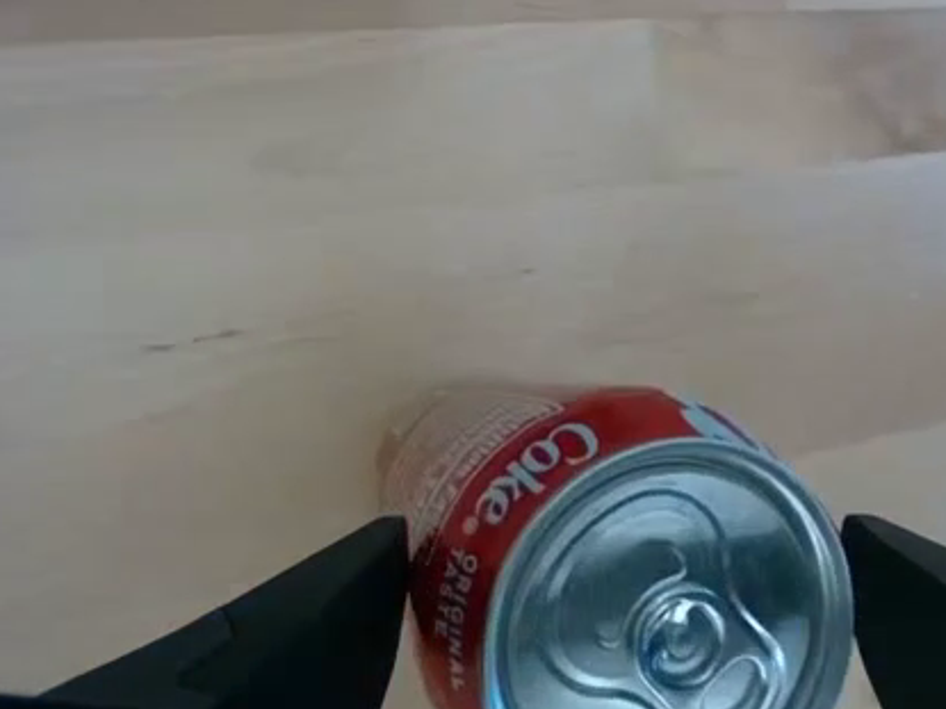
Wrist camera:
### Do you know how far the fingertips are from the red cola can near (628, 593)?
1.7 cm

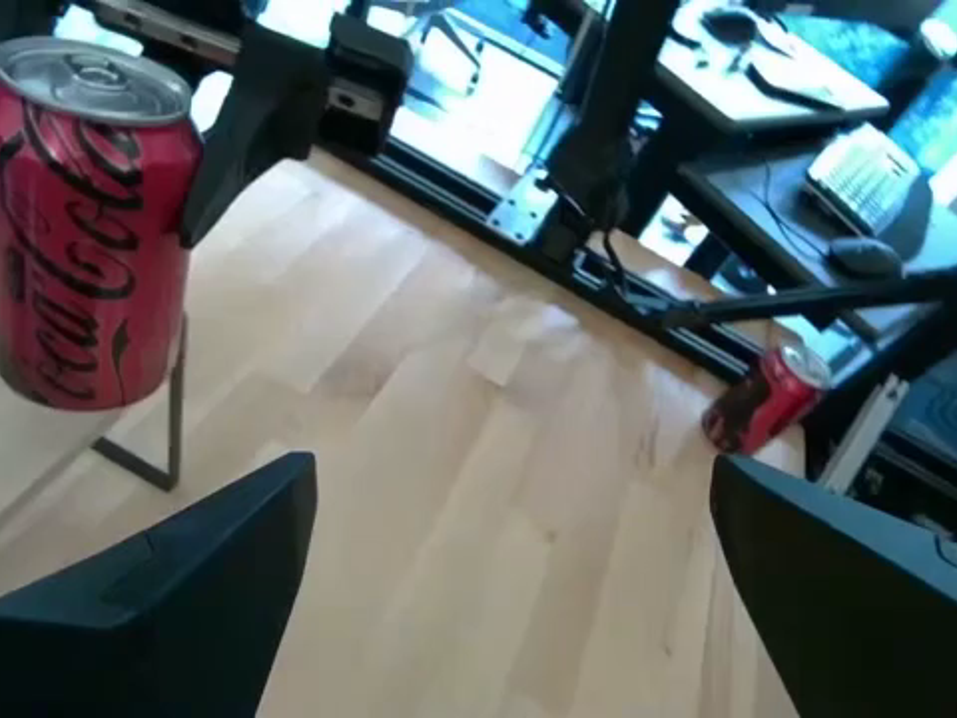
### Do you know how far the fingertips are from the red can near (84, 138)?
15.7 cm

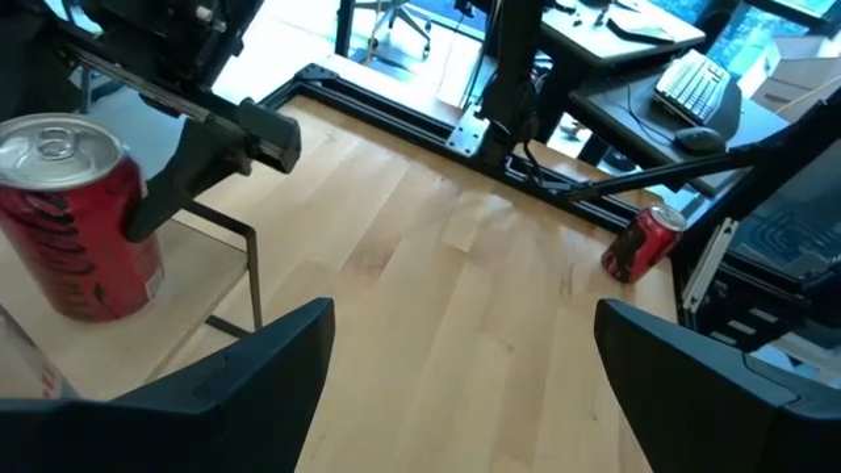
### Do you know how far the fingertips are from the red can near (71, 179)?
20.9 cm

